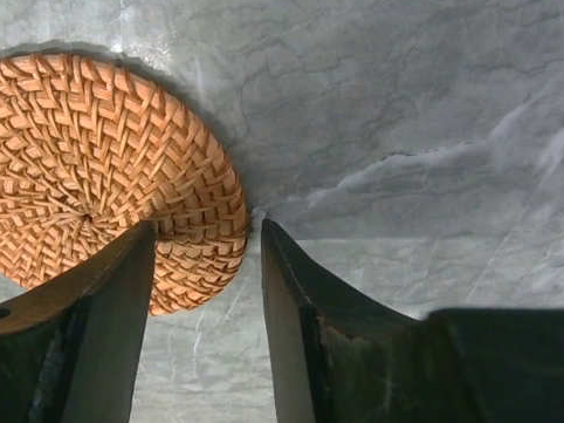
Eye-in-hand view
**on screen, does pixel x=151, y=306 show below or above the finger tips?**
Below.

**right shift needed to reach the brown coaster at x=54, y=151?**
No.

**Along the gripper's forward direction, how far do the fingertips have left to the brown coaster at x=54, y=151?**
12mm.

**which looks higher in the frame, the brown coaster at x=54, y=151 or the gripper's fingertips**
The brown coaster at x=54, y=151.

